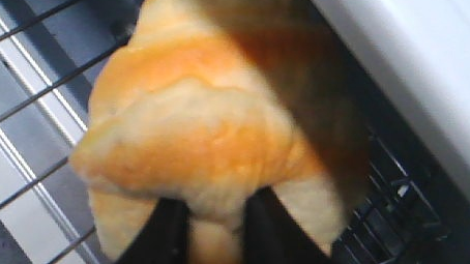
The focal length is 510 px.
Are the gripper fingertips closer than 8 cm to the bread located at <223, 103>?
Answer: yes
